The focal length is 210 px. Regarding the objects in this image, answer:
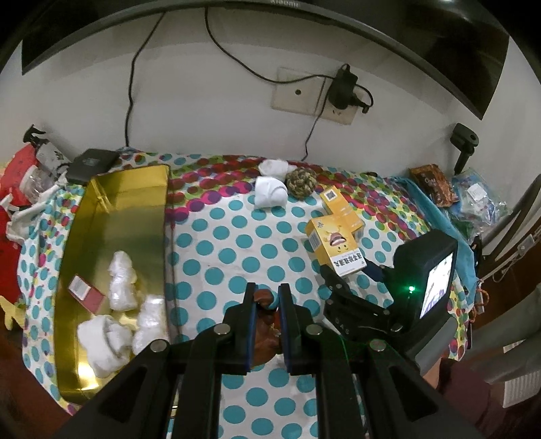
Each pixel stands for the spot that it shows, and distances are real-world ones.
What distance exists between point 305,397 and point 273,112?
45.5 cm

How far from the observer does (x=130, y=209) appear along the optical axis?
28.6cm

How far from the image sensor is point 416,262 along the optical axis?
0.110m

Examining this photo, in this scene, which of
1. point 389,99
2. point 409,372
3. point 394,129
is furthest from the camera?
point 394,129

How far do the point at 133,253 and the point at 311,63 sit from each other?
419mm

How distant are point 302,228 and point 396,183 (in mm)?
373

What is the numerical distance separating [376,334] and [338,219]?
169mm

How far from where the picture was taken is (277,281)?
0.269 m

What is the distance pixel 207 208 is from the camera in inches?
12.69

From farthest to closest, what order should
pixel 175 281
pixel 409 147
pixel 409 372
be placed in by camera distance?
pixel 409 147, pixel 175 281, pixel 409 372

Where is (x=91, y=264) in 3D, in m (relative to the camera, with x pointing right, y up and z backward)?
(-0.255, -0.045, -0.218)

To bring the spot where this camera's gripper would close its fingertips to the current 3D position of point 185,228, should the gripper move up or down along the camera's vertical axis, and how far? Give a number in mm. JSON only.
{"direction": "up", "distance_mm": 41}

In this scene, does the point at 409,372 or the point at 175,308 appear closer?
the point at 409,372

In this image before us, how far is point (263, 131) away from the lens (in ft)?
1.259

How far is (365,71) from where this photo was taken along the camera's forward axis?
10.52 inches

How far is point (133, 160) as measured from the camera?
35.8 centimetres

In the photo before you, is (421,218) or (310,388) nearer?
(310,388)

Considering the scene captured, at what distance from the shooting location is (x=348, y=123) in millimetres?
366

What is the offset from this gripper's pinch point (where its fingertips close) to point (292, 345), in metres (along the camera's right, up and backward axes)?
(0.010, -0.010, 0.057)

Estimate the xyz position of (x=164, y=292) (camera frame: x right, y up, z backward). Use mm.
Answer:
(-100, -58, -178)

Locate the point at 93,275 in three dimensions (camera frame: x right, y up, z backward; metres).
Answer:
(-0.242, -0.059, -0.210)

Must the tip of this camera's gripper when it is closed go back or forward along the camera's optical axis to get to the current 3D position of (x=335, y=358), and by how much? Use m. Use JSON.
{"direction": "back", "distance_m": 0.069}

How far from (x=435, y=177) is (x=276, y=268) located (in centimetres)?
51.5

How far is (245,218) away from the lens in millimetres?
323

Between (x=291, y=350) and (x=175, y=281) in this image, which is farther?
(x=175, y=281)

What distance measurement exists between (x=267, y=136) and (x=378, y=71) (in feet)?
0.897

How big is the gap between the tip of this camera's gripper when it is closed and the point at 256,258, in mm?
154
